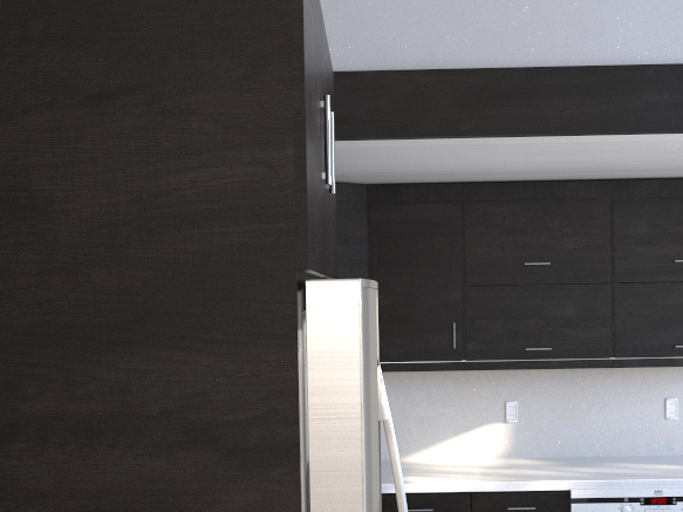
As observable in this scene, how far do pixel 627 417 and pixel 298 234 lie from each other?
4.53 meters

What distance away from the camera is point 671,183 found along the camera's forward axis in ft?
16.4

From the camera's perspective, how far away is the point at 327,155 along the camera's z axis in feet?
4.81

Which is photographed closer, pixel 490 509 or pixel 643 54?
pixel 643 54

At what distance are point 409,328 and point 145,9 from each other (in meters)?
3.97

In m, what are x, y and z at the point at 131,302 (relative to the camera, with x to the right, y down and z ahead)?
(-0.23, 0.05, 1.13)

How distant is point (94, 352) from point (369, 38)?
2106 mm

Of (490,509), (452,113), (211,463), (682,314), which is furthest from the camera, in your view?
(682,314)

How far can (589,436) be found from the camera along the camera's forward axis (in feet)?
17.4

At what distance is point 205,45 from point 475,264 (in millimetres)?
3976

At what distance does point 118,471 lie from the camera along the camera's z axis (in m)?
1.12

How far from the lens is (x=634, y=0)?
3.05 meters

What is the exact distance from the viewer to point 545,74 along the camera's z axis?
302 cm

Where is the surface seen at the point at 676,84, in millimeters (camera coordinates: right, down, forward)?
(962, -489, 3007)

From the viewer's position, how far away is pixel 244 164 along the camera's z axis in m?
1.13

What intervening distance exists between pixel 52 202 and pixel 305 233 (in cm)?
28

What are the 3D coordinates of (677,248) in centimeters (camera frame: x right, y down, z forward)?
(162, -3, 499)

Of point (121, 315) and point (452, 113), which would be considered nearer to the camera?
point (121, 315)

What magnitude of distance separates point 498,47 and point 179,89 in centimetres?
207

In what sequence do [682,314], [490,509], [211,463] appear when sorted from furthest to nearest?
[682,314], [490,509], [211,463]

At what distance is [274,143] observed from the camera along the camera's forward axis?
1127 millimetres

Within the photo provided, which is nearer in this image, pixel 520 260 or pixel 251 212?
pixel 251 212

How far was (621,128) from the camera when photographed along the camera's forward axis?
3.01 m
